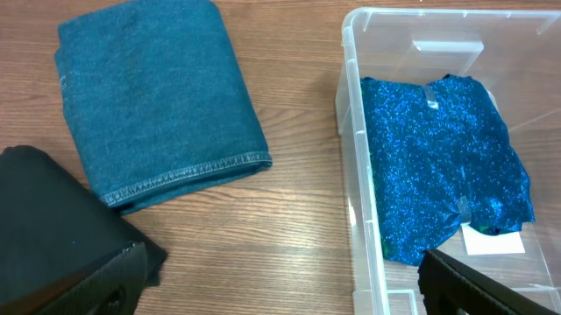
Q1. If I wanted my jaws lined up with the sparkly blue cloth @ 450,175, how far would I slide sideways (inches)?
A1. 7.8in right

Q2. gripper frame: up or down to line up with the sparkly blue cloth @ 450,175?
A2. down

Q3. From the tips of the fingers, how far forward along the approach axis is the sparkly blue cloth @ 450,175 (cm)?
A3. 21.8cm

